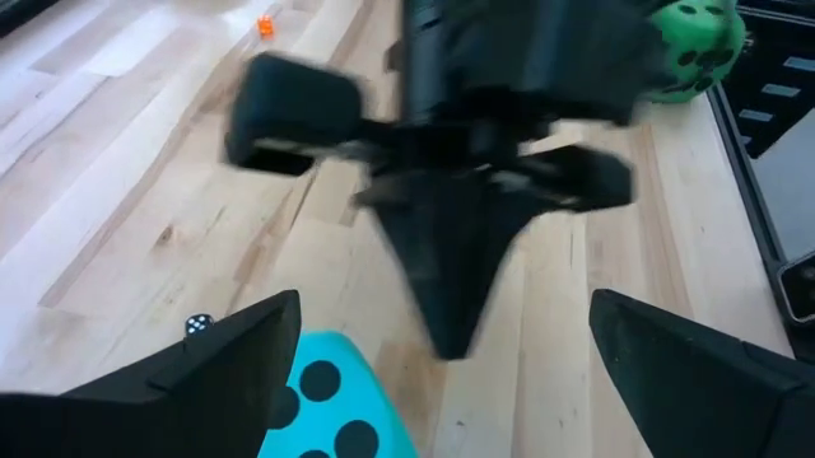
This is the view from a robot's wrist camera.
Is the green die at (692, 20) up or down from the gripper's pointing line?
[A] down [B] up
B
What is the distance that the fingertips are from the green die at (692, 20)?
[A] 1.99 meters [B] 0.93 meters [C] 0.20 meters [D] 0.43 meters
D
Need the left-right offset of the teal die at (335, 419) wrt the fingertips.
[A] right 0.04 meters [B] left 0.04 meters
B
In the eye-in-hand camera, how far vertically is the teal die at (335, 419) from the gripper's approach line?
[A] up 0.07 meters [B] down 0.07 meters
B
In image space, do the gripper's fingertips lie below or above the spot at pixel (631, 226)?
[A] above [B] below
B
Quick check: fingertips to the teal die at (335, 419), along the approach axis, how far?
0.03 meters
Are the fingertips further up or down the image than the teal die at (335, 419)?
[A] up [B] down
A
